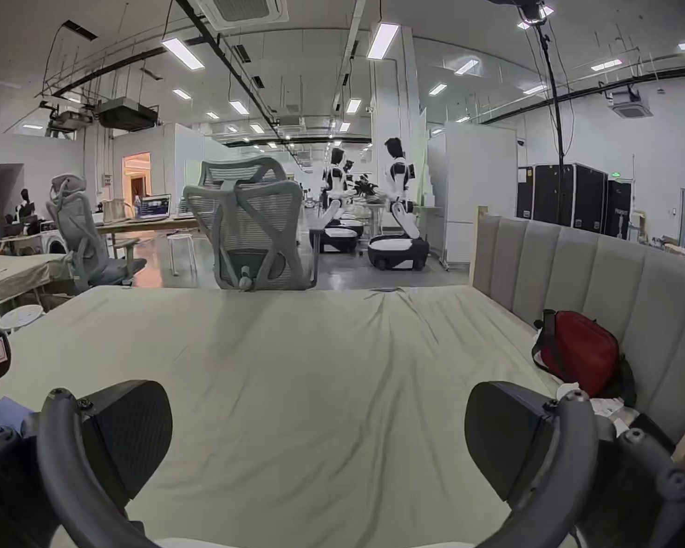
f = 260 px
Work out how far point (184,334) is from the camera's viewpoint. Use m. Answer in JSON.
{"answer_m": 0.73}
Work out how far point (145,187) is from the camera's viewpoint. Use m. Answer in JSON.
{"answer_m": 5.68}
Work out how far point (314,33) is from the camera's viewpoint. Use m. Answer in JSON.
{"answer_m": 4.47}
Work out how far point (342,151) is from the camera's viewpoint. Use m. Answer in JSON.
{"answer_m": 3.68}
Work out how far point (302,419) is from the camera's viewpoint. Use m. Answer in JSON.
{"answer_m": 0.47}
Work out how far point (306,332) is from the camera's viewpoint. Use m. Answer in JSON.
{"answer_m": 0.80}
